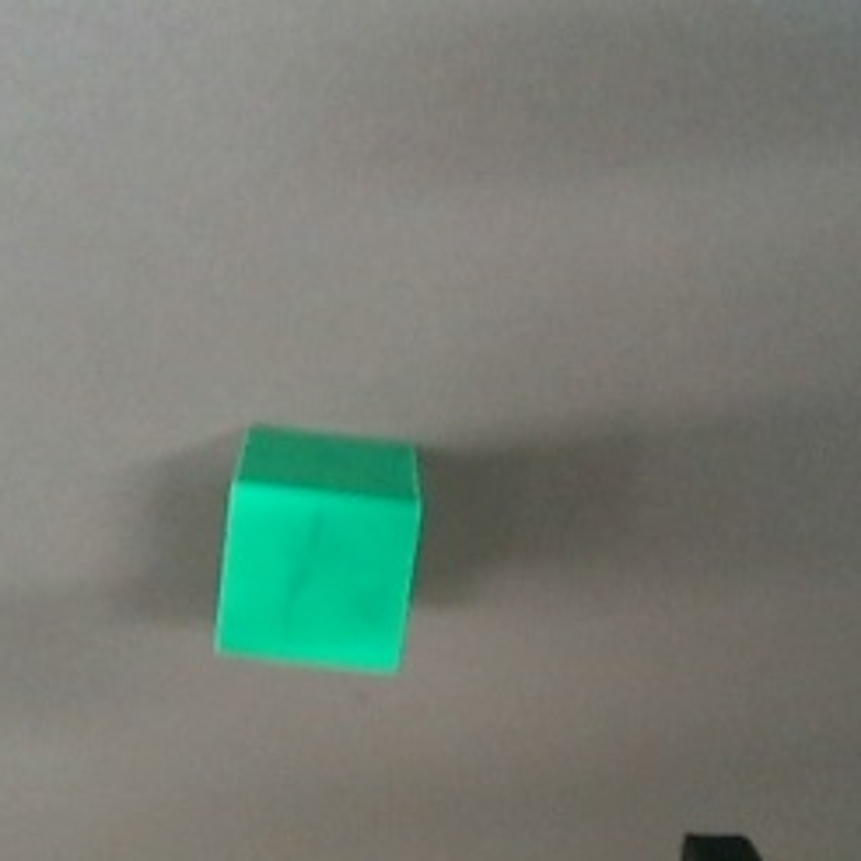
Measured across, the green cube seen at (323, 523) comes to 3 cm.
